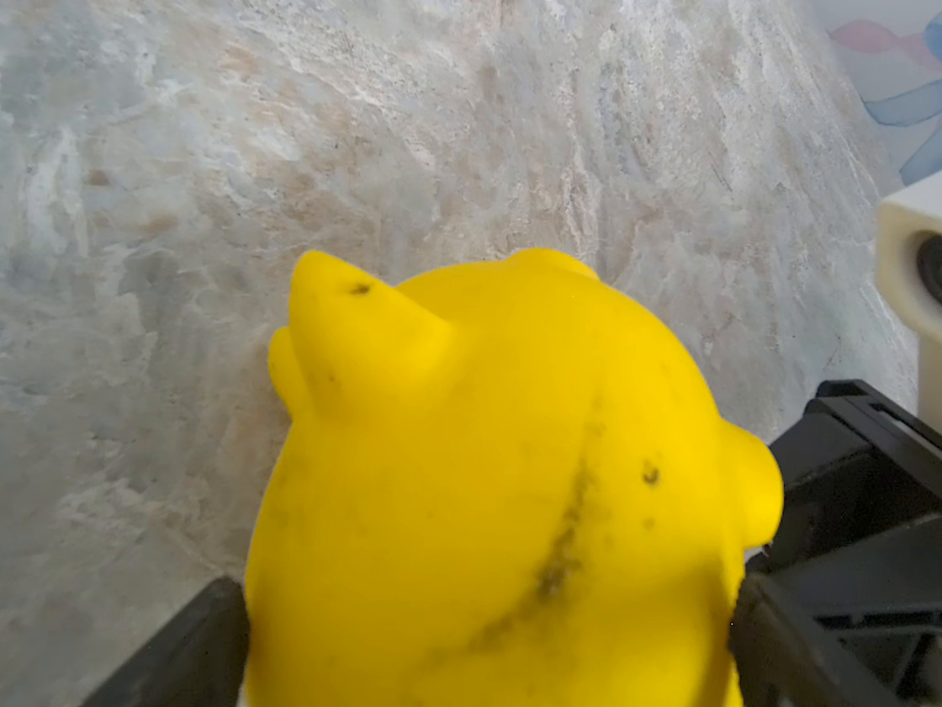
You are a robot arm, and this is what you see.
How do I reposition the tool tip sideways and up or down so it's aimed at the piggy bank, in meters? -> Right by 0.004 m, then up by 0.021 m
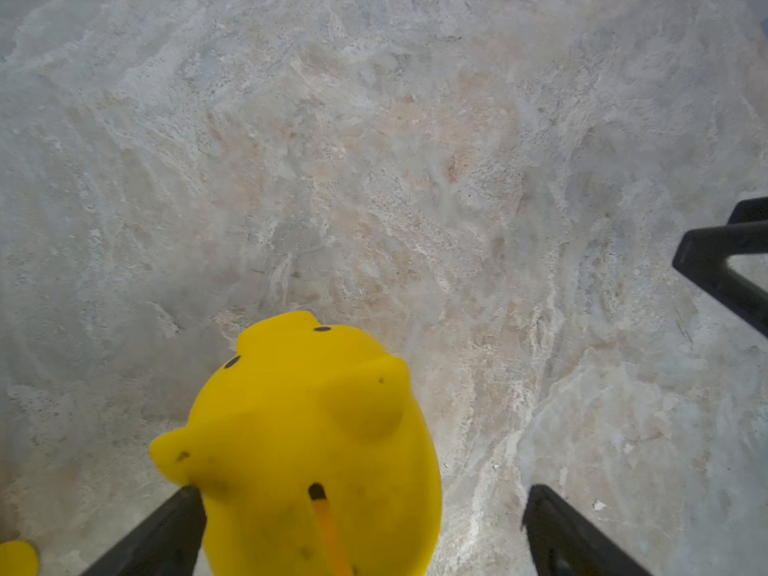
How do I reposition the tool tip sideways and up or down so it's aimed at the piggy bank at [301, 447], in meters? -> Left by 0.019 m, then up by 0.009 m
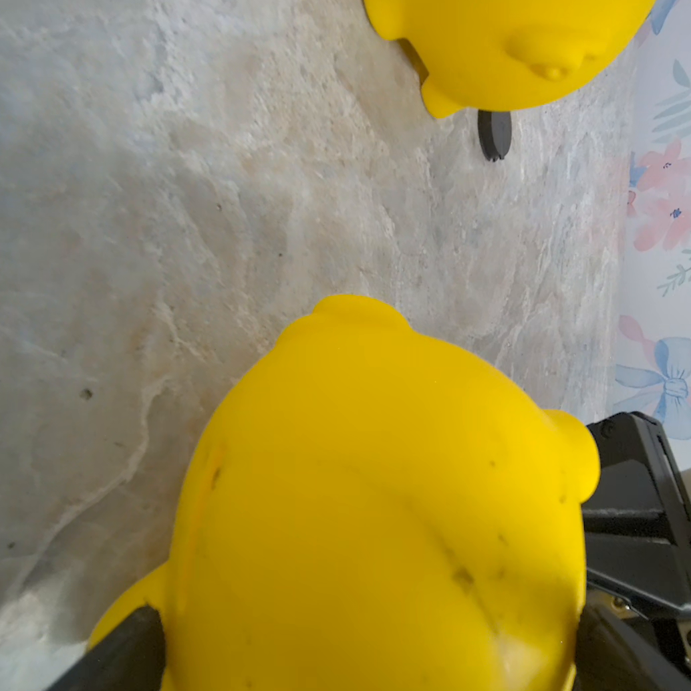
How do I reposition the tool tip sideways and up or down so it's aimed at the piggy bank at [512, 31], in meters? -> Right by 0.048 m, then up by 0.115 m
